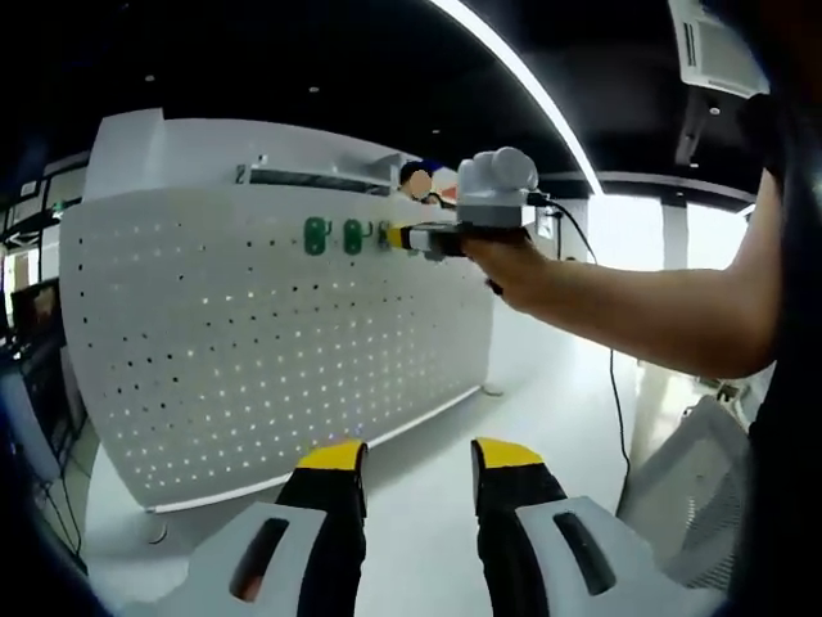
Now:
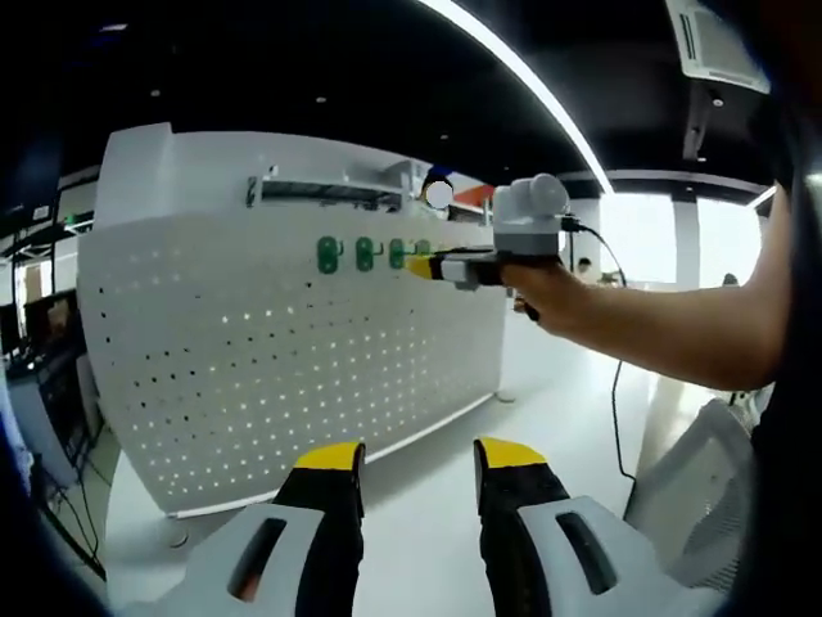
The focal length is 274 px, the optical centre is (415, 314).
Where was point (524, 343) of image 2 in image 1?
[511, 335]
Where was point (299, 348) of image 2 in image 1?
[282, 333]
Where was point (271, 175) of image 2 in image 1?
[260, 163]
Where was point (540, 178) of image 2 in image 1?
moved
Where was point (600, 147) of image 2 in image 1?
[592, 148]
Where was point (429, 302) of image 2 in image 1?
[416, 289]
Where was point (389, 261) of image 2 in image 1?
[378, 244]
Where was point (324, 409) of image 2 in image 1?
[307, 398]
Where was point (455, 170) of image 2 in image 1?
[445, 165]
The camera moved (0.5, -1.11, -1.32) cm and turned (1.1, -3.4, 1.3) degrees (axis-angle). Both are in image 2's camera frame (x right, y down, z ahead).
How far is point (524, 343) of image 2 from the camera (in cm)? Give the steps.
Same point in image 1: (511, 335)
Lens distortion: small
Without the rotation = (511, 335) rotated by (-1.1, 3.4, -1.3) degrees = (530, 338)
Disparity in x = 530 - 524 = 6 px, too small to triangulate
Depth by eye ≈ 98.2 cm
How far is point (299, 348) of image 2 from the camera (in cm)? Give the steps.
Same point in image 1: (282, 333)
Lens distortion: too large to triangulate
Depth by eye ≈ 30.2 cm
